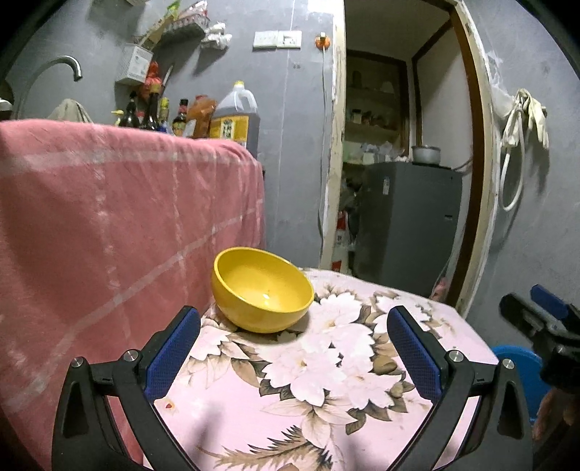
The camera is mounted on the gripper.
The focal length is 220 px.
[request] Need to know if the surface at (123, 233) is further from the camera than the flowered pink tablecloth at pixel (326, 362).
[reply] no
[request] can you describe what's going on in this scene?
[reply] it looks like a home kitchen with grey walls, where a table with a floral cover has a yellow bowl tipped on its side. a pink cloth hangs down on the left with bottles standing above it, and a doorway at the back shows a dark grey appliance or cabinet with a metal pot on top. black and blue gripper fingers reach in from the bottom of the view.
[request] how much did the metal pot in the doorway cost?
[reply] i can't tell what the pot cost from a photo.
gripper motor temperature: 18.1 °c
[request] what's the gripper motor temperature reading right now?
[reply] the gripper motor is reading 18.1 °c.
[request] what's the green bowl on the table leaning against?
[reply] the bowl is actually yellow, and it's leaning against the pink cloth hanging on the left.
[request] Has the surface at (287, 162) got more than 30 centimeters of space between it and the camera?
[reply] yes
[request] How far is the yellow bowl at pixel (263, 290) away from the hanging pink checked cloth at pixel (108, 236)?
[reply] 25.6 centimeters
